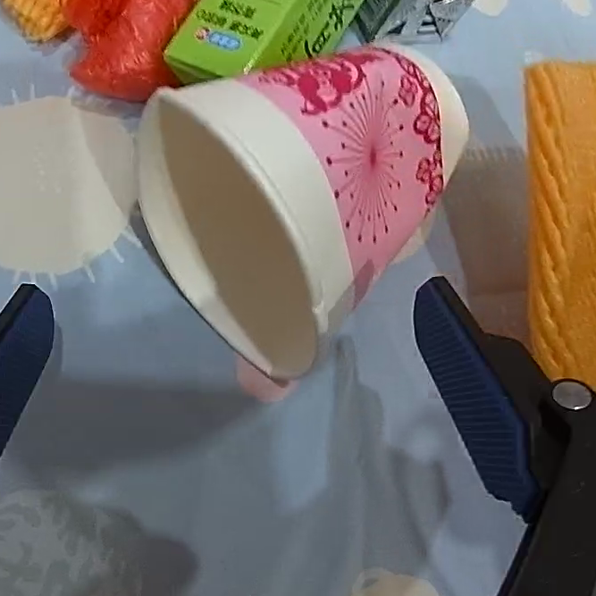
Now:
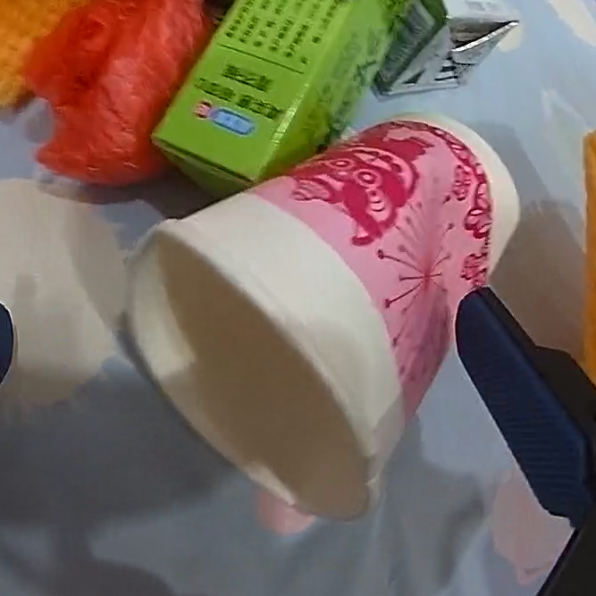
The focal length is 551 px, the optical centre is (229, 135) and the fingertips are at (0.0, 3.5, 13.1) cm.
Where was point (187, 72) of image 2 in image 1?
[191, 7]
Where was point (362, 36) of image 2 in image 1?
out of view
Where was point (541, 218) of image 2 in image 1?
[505, 163]
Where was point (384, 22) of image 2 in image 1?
out of view
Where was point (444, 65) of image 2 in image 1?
[424, 19]
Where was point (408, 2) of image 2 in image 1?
out of view
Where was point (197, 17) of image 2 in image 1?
out of view
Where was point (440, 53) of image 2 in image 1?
[418, 6]
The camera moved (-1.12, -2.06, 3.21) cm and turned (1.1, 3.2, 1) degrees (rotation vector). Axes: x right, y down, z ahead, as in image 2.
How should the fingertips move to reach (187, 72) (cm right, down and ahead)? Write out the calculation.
Match in image 1: (191, 7)
Lens distortion: small
With the camera's turn undone = (191, 7) rotated by (-1.1, -3.2, -1) degrees = (158, 18)
Parallax in y = 18 - 72 = -54 px
Pixels from centre = 18 - 135 = -117 px
Depth = (focal length · move down - pixels from centre · move ahead) / parallax = (551 · (-2.06) - (-117) · 3.21) / (-54) = (-1135.06 - (-375.57)) / (-54) = -759.49 / (-54) = 14.1 cm
Right of the camera = (x - centre x) · depth / focal length = (187 - 229) · 14.1 / 551 = -1.1 cm
Down from the camera = (y - centre y) · depth / focal length = (72 - 135) · 14.1 / 551 = -1.6 cm
From the fingertips = (right, down, depth) - fingertips = (-1.1, -1.6, 14.1) - (0.0, 3.5, 13.1) = (-1.1, -5.1, 1.0) cm
Is that point where the fingertips would close? no
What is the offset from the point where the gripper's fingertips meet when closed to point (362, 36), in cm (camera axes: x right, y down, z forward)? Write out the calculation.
Match in image 1: out of view, so can't triangulate
Depth ≈ 14.0 cm
Right of the camera = (x - centre x) · depth / focal length = (362 - 229) · 14.0 / 551 = 3.4 cm
Down from the camera = (y - centre y) · depth / focal length = (36 - 135) · 14.0 / 551 = -2.5 cm
From the fingertips = (right, down, depth) - fingertips = (3.4, -2.5, 14.0) - (0.0, 3.5, 13.1) = (3.4, -6.0, 0.9) cm
Is that point where the fingertips would close? no
